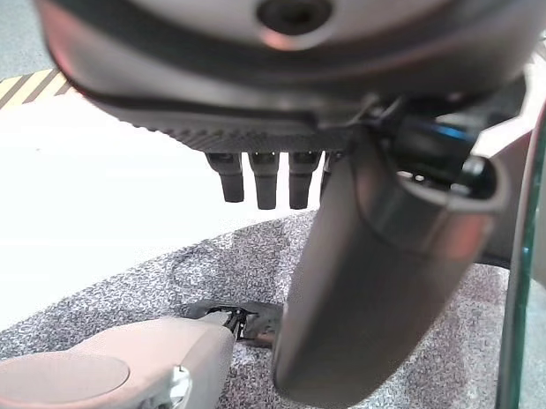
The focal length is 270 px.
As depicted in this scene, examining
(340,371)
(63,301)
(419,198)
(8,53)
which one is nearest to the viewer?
(419,198)

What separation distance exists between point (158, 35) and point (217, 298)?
0.44 m

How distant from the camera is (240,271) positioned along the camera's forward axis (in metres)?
0.46

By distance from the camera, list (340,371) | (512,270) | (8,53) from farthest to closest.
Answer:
(8,53) → (512,270) → (340,371)

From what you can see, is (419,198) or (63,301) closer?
(419,198)

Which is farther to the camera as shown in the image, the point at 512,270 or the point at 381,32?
the point at 512,270

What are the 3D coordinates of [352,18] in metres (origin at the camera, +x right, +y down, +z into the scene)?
(0.013, -0.030, 0.044)

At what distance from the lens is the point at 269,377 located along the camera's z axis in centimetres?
40.3

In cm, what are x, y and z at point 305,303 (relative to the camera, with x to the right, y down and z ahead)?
(0.8, 2.4, 6.3)

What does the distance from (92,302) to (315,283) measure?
0.49 meters

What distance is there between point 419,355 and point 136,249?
0.53 m

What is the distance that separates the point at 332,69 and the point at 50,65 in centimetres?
78.6

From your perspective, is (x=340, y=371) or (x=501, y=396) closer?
(x=340, y=371)

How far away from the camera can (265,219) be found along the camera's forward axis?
0.49 m

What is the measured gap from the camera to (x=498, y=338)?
0.46 m

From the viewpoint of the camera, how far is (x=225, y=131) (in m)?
0.07

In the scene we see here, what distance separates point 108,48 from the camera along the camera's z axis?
0.05 meters

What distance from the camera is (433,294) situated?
51 mm

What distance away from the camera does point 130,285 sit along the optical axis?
442 mm

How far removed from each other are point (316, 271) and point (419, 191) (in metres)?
0.03

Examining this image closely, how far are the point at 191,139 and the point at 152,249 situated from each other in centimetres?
43.6

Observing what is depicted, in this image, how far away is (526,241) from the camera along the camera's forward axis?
14.1 centimetres

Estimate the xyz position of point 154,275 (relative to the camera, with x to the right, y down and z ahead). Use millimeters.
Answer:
(-195, 118, 448)
